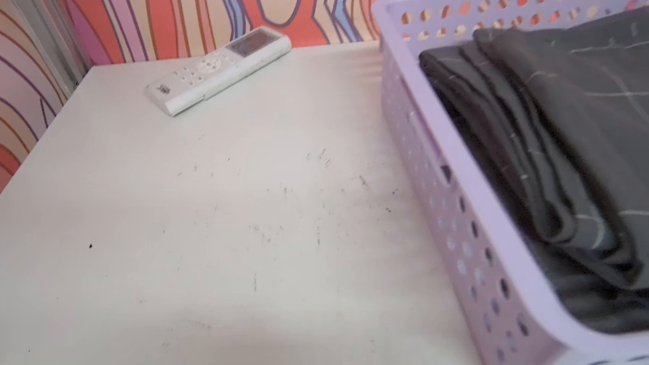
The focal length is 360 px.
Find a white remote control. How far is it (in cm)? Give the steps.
Pixel: (219, 69)
Endpoints: (154, 104), (285, 35)
Apparent size = √((285 - 154)² + (104 - 35)²) = 148 px
True size ≈ 15.7 cm
Distance = focal length · true size / apparent size = 360 · 15.7 / 148 = 38.2 cm
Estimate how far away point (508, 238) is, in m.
0.13
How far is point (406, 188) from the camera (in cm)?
26.3
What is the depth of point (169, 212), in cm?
27.7
